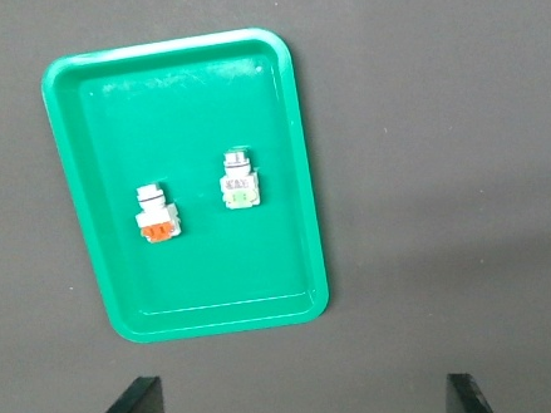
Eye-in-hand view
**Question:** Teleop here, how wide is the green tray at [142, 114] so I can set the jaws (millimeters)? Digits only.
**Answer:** 263

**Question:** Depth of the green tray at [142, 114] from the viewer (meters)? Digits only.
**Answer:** 0.539

